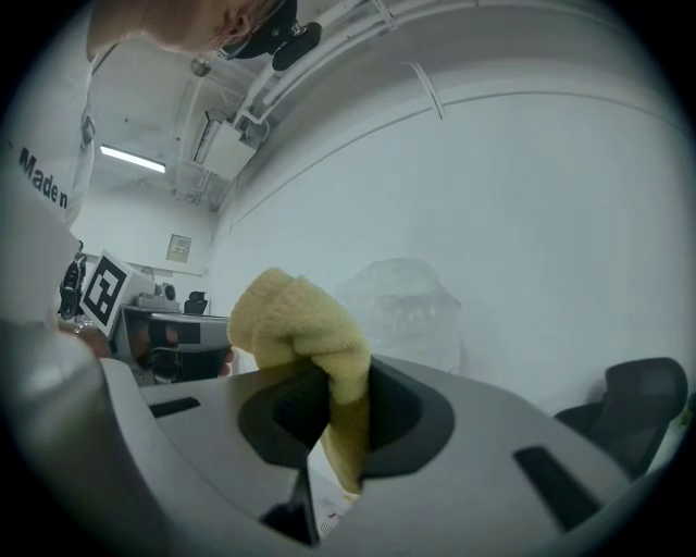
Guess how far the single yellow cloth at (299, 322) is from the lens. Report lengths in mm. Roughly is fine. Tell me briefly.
Roughly 79 mm.
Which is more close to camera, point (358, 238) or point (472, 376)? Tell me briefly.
Point (472, 376) is closest.
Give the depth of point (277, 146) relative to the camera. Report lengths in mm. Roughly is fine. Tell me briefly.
1395 mm, roughly.
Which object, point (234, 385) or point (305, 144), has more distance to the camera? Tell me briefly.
My answer is point (305, 144).
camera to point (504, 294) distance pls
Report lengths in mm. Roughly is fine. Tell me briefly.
The depth is 339 mm.
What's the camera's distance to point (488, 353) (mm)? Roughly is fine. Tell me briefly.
The camera is 336 mm from point (488, 353).
